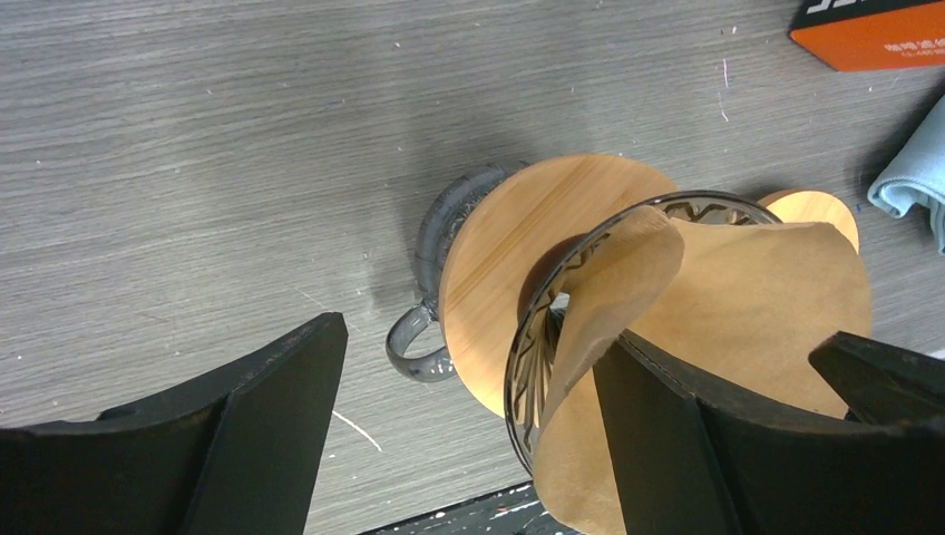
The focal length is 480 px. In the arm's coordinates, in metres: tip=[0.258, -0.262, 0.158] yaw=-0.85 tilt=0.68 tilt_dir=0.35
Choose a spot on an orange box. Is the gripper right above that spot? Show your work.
Orange box: pixel (864, 33)
Where the gripper would land: (438, 294)
Offset right in the picture ≈ 0.257 m
Offset up in the picture ≈ 0.117 m
Picture right, in the arm's axes = (cos(yaw), sin(yaw)) = (cos(-0.85), sin(-0.85)) = (0.660, -0.751)
Picture up, in the arm's axes = (-sin(yaw), cos(yaw)) = (0.751, 0.660)
Move = offset right × picture right + offset up × picture up = 0.257 × (0.660, -0.751) + 0.117 × (0.751, 0.660) = (0.257, -0.116) m
Target = tip + move = (0.258, -0.262) + (0.257, -0.116) = (0.515, -0.378) m
Distance to move = √(0.257² + (-0.116)²) = 0.282 m
Lined up (within 0.02 m)? 0.282 ≥ 0.02, so no
